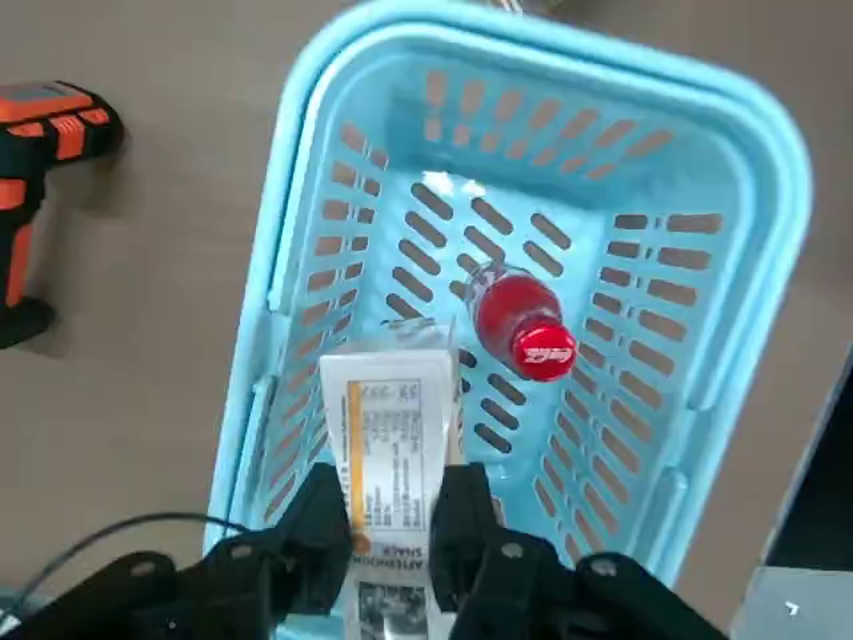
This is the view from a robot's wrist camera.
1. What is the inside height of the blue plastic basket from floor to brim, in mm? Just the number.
179
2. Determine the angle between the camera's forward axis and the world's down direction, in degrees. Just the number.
11
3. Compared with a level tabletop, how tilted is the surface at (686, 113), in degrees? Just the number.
78
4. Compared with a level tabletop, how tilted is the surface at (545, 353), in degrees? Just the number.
2
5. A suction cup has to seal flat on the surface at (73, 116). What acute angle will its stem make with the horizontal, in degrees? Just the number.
20
